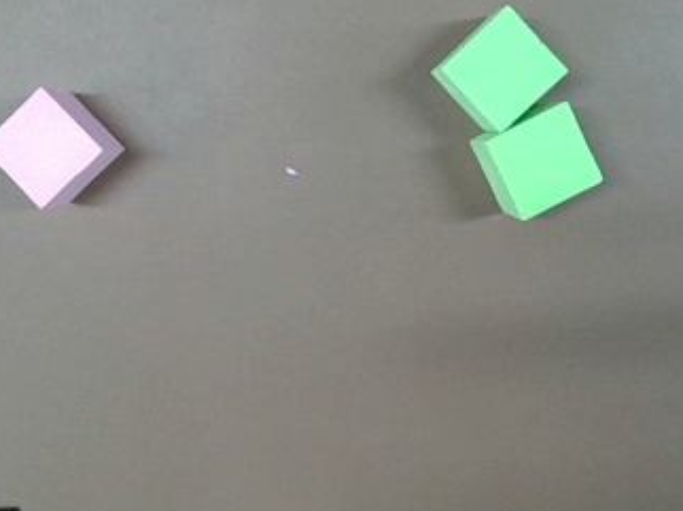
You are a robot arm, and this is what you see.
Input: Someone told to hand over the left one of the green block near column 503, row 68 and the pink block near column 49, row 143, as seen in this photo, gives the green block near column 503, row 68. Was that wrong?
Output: yes
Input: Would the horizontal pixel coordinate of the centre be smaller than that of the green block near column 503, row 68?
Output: yes
